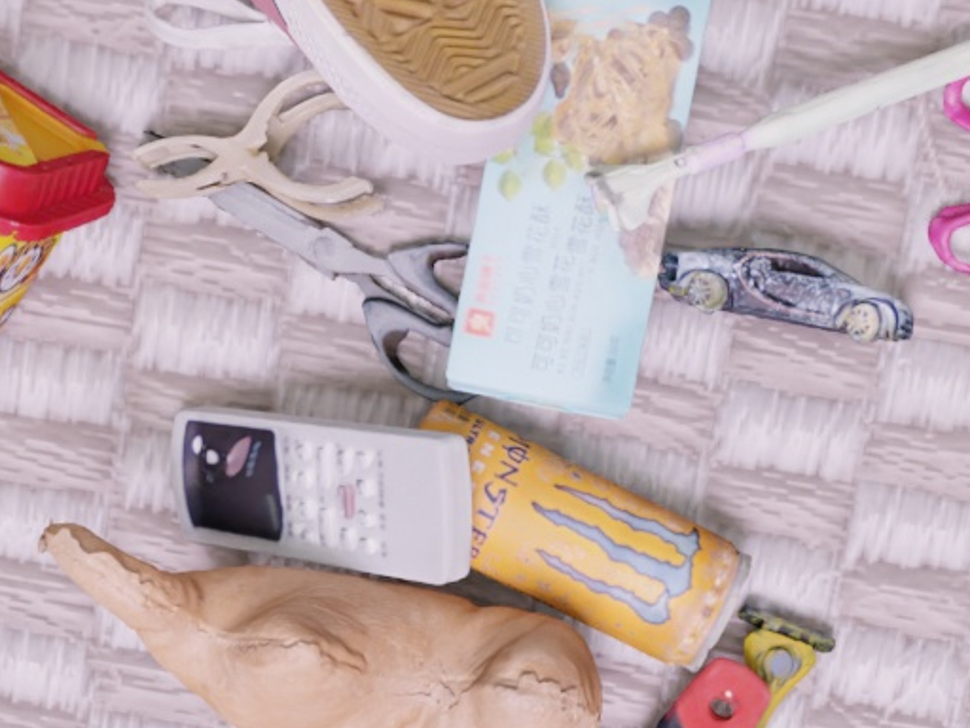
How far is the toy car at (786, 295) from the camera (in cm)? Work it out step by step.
Edges: (661, 266), (912, 314)
Actual size across the line of sight ≈ 10.3 cm
Apparent size = √((912 - 661)² + (314 - 266)²) = 256 px
Focal length ≈ 1740 px
Depth = focal length × actual size / apparent size = 1740 × 10.3 / 256 = 70.0 cm
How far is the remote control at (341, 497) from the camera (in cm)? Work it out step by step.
Edges: (177, 480), (473, 512)
Actual size across the line of sight ≈ 11.9 cm
Apparent size = √((473 - 177)² + (512 - 480)²) = 298 px
Depth = focal length × actual size / apparent size = 1740 × 11.9 / 298 = 69.5 cm
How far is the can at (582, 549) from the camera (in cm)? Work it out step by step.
Edges: (418, 425), (741, 585)
Actual size across the line of sight ≈ 14.8 cm
Apparent size = √((741 - 418)² + (585 - 425)²) = 360 px
Depth = focal length × actual size / apparent size = 1740 × 14.8 / 360 = 71.5 cm
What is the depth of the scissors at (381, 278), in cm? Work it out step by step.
Edges: (187, 156), (470, 399)
Actual size across the line of sight ≈ 15.5 cm
Apparent size = √((470 - 187)² + (399 - 156)²) = 373 px
Depth = focal length × actual size / apparent size = 1740 × 15.5 / 373 = 72.3 cm
